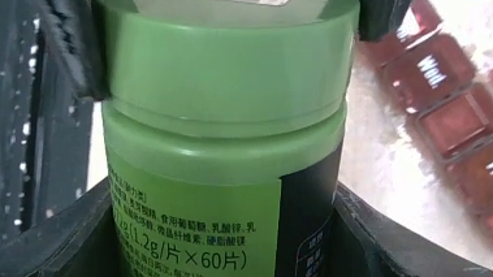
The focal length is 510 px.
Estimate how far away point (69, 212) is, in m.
0.107
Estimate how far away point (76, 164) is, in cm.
31.5
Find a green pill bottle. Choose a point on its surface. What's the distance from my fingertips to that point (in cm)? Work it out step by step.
Where the fingertips would meet: at (224, 181), depth ≈ 14.9 cm
Green pill bottle: at (228, 56), depth ≈ 7.6 cm
Ahead = object depth - fingertip depth = 7.6 - 14.9 = -7.3 cm
Right of the fingertips ≈ 0.1 cm
Down from the fingertips ≈ -2.7 cm
Straight-line distance = sqrt(ahead^2 + right^2 + down^2) = sqrt((-7.3)^2 + 0.1^2 + (-2.7)^2) = 7.8 cm
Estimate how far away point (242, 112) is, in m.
0.080
